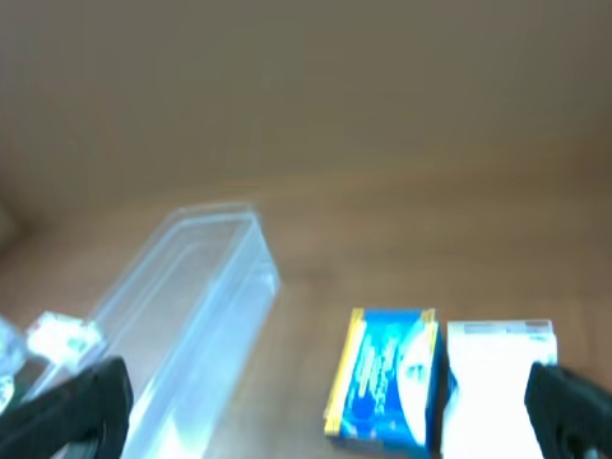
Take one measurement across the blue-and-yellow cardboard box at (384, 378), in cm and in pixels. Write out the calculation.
True size ≈ 8.3 cm
Opposite edges: (337, 373), (436, 384)
Size in the image = √((436 − 337)² + (384 − 373)²) = 100 px
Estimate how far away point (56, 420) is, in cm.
6.9
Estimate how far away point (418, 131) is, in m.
0.617
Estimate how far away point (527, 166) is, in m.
0.570
